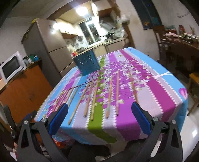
(1) closest to cam between the fridge located at column 49, row 50 and the flowered tablecloth located at column 161, row 87? Format: JSON
Solution: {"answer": "flowered tablecloth"}
(2) In the real world, how wide is the blue slotted utensil holder located at column 87, row 63, in cm? Format: JSON
Solution: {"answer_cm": 13.8}
(3) I want to know how far the fridge located at column 49, row 50 is from the blue slotted utensil holder located at column 87, row 63. Report lengths in cm. Format: JSON
Solution: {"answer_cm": 85.0}
